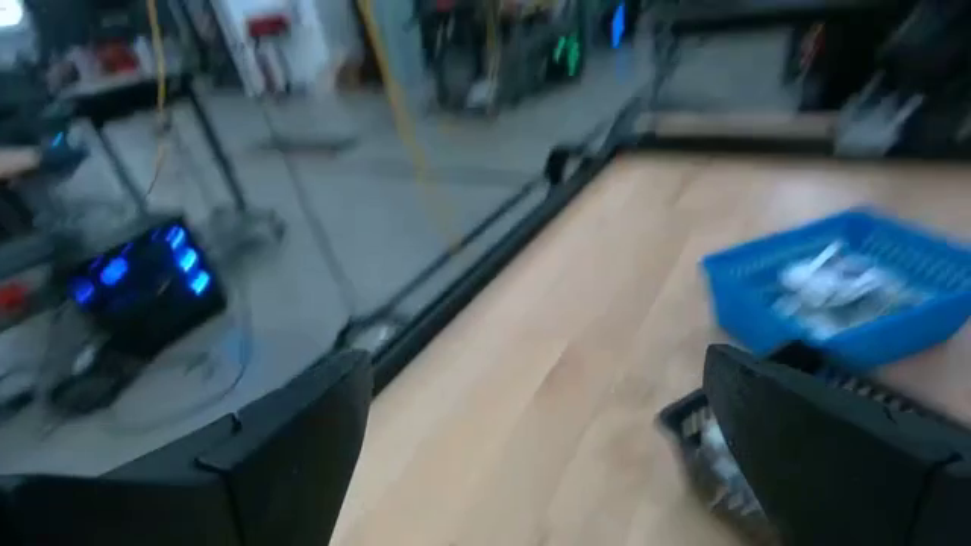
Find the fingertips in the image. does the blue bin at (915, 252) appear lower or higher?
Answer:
higher
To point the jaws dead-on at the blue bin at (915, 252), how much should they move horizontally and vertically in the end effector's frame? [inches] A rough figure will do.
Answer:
right: 12 inches and down: 2 inches
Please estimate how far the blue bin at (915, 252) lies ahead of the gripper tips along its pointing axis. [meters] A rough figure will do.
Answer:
0.24 meters
